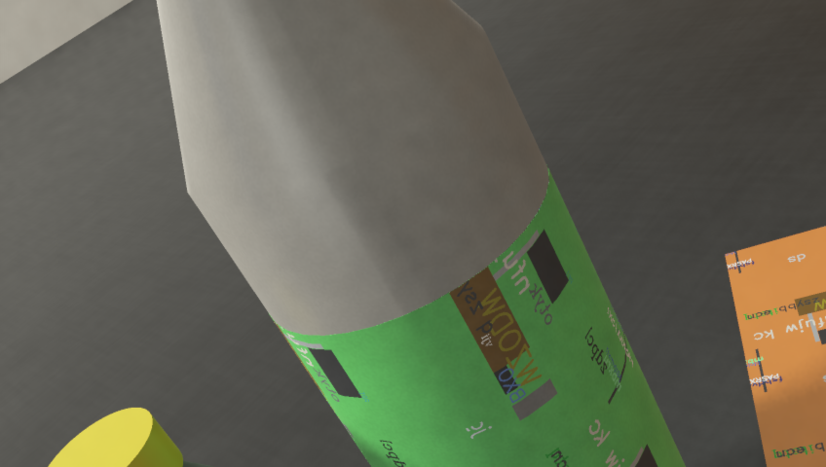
(1) How far is the spot at (600,112) from me, looking through this camera, in inches?
Solution: Around 23.4 inches
(2) Camera distance of the spot at (282,351), in inches?
Solution: Around 20.7 inches
(3) Compute the depth of the spot at (787,157) in camera coordinates. Answer in inches.
Solution: Around 17.9 inches
(4) Estimate how far from the lens the spot at (362,13) is. Answer in inches.
Solution: Around 7.1 inches
(5) Could you check which is nearer to the camera, the spot at (244,383) or the spot at (110,125)?
Solution: The spot at (244,383)
(6) How far is the spot at (333,425) from where the picture was taken, in inches?
Solution: Around 17.5 inches
